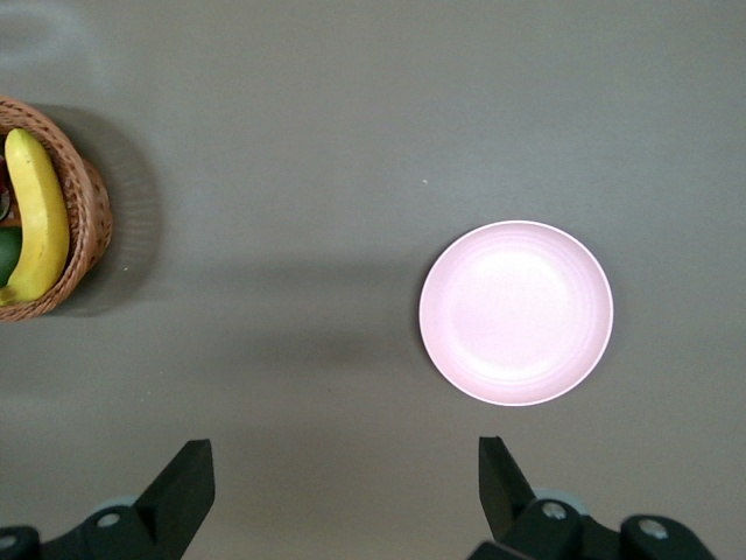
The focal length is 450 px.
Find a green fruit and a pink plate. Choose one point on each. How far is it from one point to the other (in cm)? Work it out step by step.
Green fruit: pixel (12, 236), depth ≈ 50.2 cm
Pink plate: pixel (516, 306), depth ≈ 48.2 cm
Gap across the image ≈ 56.5 cm
Depth gap = 50.2 - 48.2 = 2.0 cm
Total distance = √(gap across the image² + depth gap²) = √(56.5² + 2.0²) = 56.5 cm
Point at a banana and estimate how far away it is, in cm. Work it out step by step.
Location: (44, 245)
Edges: (33, 299), (38, 142)
Apparent span = √((38 - 33)² + (299 - 142)²) = 157 px
Physical span ≈ 17.2 cm
Distance from the camera = focal length × physical span / apparent span = 450 × 17.2 / 157 = 49.3 cm
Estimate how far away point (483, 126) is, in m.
0.475
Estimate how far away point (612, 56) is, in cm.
45.2
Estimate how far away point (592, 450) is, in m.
0.494
